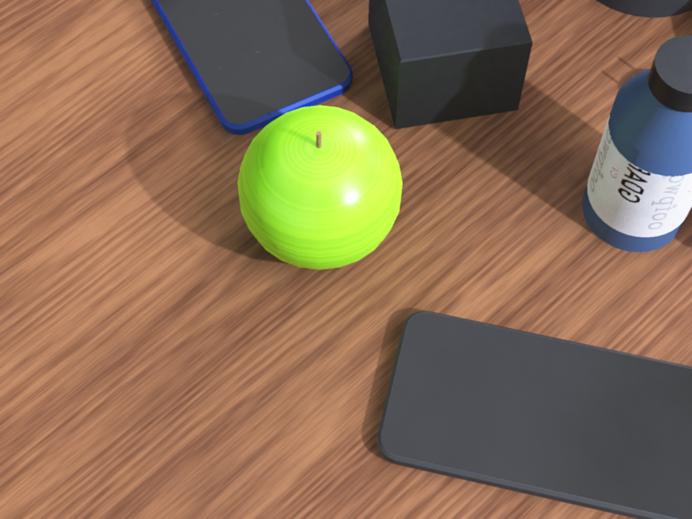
What is the distance between the camera and the box at pixel (450, 58)?
[A] 94.4 inches [B] 23.3 inches [C] 46.9 inches
=> B
What is the distance between the camera and the point at (631, 62)?
[A] 36.8 inches [B] 25.9 inches
=> B
What is the distance between the camera and the point at (340, 159)?
[A] 21.5 inches [B] 12.0 inches
=> A
What is the distance between the camera and the point at (644, 58)?
[A] 6.7 inches [B] 13.2 inches [C] 26.0 inches [D] 3.4 inches
=> C
What is the distance between the camera and the point at (232, 40)?
[A] 25.7 inches [B] 52.6 inches
=> A
What is the distance between the camera and the point at (320, 51)?
[A] 37.9 inches [B] 25.6 inches [C] 56.2 inches [D] 17.3 inches
=> B
What's the range from the camera to the point at (639, 180)?
[A] 14.0 inches [B] 33.7 inches [C] 52.1 inches [D] 21.7 inches
=> D
